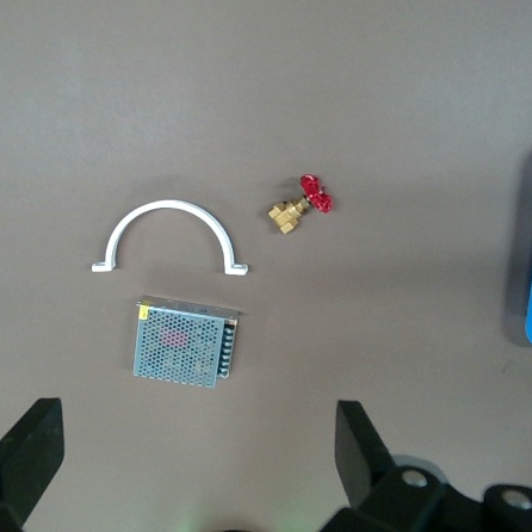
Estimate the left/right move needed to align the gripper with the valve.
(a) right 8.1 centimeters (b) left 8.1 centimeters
a
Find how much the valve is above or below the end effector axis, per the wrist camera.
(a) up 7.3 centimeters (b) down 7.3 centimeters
a
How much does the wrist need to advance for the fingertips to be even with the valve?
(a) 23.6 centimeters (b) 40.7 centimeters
b
